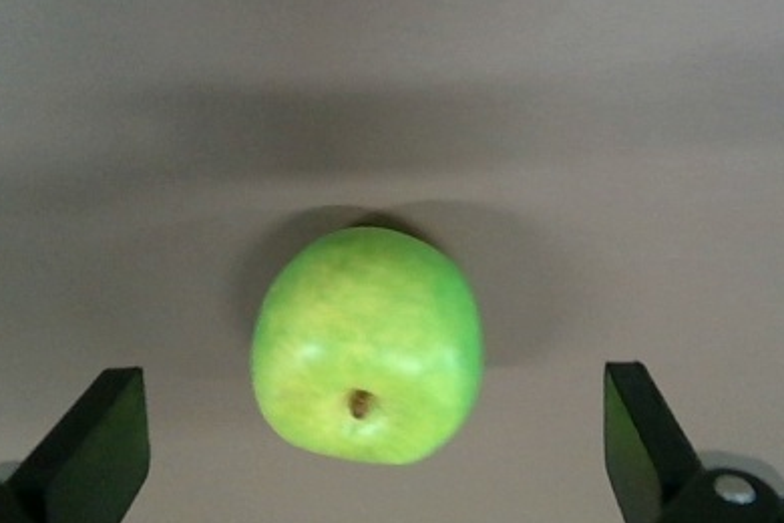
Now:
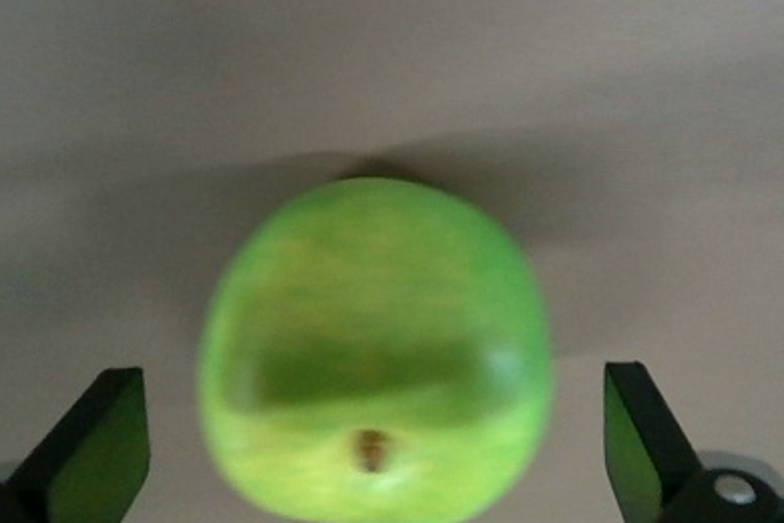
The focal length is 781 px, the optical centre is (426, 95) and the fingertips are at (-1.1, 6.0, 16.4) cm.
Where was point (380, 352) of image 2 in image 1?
[369, 340]
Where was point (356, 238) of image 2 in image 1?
[361, 266]
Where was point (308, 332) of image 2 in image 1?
[325, 323]
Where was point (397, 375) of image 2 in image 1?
[379, 355]
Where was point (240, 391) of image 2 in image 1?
[278, 356]
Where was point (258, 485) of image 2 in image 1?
[283, 421]
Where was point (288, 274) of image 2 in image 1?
[314, 285]
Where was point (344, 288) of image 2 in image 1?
[350, 298]
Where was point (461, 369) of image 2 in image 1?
[420, 355]
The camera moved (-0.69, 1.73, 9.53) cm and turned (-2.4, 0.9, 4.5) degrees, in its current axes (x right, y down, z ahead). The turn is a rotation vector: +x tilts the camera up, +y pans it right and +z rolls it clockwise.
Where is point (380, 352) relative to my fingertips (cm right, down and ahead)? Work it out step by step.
In image 1: (369, 340)
Lens distortion: small
Without the rotation = (369, 340) rotated by (2.4, -0.9, -4.5) degrees = (375, 309)
Disparity in y = 309 - 352 = -43 px
Pixels from centre = 309 - 95 = 214 px
Depth = (focal length * move down - pixels from centre * move ahead) / disparity = (781 * 1.73 - 214 * 9.53) / (-43) = (1351.13 - 2039.42) / (-43) = -688.29 / (-43) = 16.0 cm
Right of the camera = (x - centre x) * depth / focal length = (380 - 426) * 16.0 / 781 = -0.9 cm
Down from the camera = (y - centre y) * depth / focal length = (352 - 95) * 16.0 / 781 = 5.3 cm
Offset = (right, down, depth) - fingertips = (-0.9, 5.3, 16.0) - (-1.1, 6.0, 16.4) = (0.2, -0.7, -0.4) cm
Between the fingers? yes
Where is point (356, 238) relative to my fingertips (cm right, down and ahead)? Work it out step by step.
In image 1: (361, 266)
Lens distortion: small
Without the rotation = (361, 266) rotated by (2.4, -0.9, -4.5) degrees = (361, 237)
Disparity in x = 361 - 356 = 5 px, too small to triangulate
Depth: about 16.9 cm
Right of the camera = (x - centre x) * depth / focal length = (356 - 426) * 16.9 / 781 = -1.5 cm
Down from the camera = (y - centre y) * depth / focal length = (238 - 95) * 16.9 / 781 = 3.1 cm
Offset = (right, down, depth) - fingertips = (-1.5, 3.1, 16.9) - (-1.1, 6.0, 16.4) = (-0.4, -2.9, 0.5) cm
Between the fingers? no
